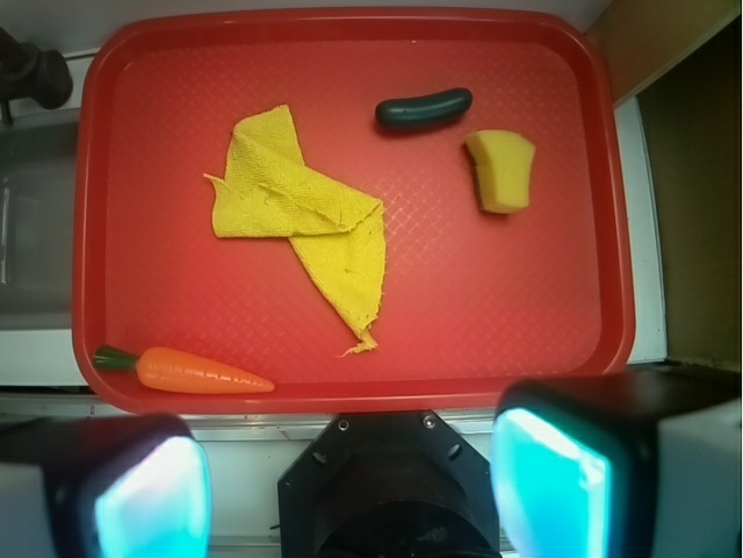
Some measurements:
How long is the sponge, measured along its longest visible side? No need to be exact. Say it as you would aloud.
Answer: Fifty-eight millimetres.
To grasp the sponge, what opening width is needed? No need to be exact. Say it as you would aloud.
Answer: Thirty-seven millimetres.
